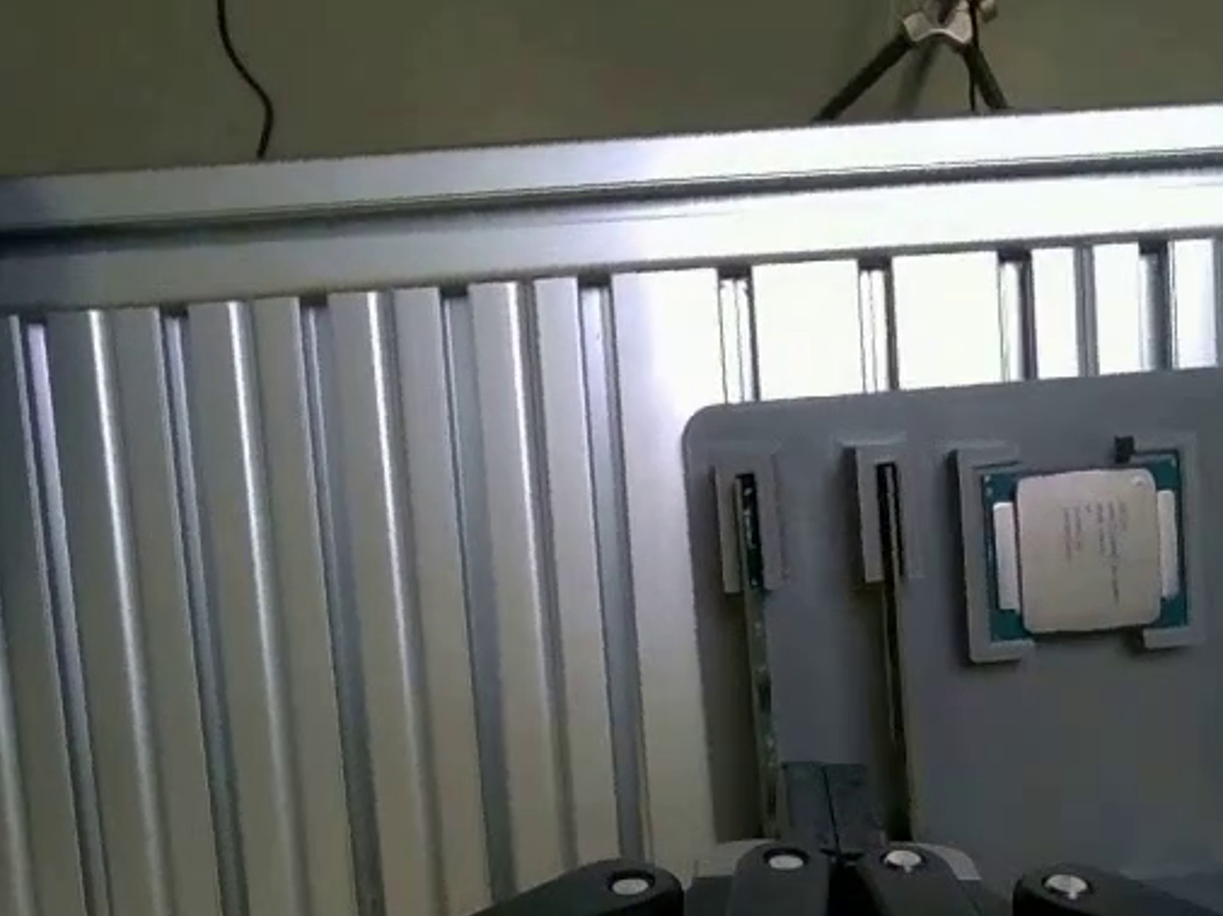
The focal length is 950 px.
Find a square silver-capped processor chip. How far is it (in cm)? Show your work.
Location: (1093, 549)
Edge pixels: (1087, 472), (1094, 629)
Span in the image = √((1094 − 1087)² + (629 − 472)²) = 157 px
Physical span ≈ 4.2 cm
Depth = focal length × physical span ÷ span in the image = 950 × 4.2 ÷ 157 = 25.4 cm
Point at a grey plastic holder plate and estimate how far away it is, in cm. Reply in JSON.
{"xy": [1108, 750], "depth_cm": 27.0}
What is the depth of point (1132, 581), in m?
0.25
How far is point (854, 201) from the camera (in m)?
0.27
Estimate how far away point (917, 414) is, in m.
0.27
